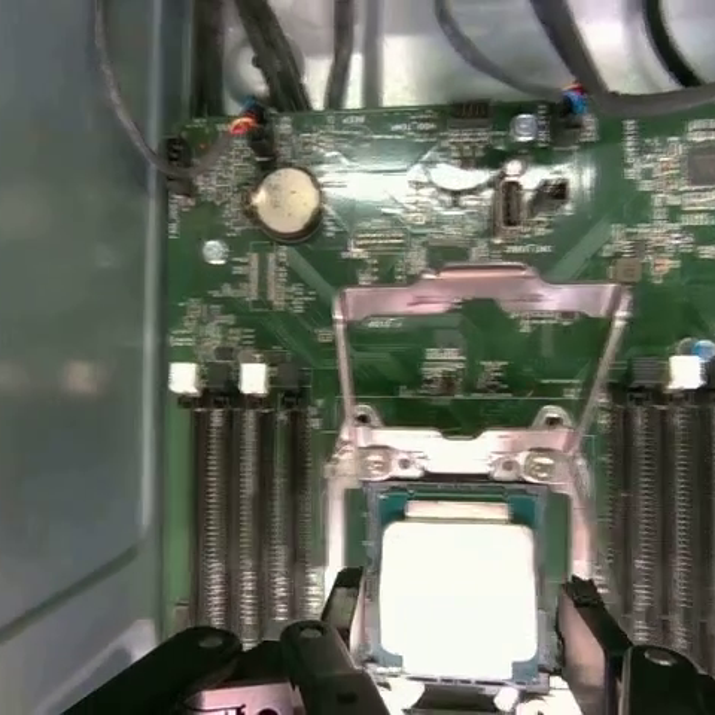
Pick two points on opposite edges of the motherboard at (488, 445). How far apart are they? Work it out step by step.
Real size ≈ 16.7 cm
Opposite edges: (488, 103), (488, 681)
Size in the image = 681 - 103 = 578 px
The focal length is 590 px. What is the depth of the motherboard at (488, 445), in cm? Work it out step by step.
Depth = focal length * real size / size in the image = 590 * 16.7 / 578 = 17.0 cm
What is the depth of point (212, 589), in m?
0.182
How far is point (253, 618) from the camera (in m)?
0.180
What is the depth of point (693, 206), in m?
0.168
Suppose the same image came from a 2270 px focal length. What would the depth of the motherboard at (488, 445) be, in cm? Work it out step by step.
Depth = focal length * real size / size in the image = 2270 * 16.7 / 578 = 65.6 cm
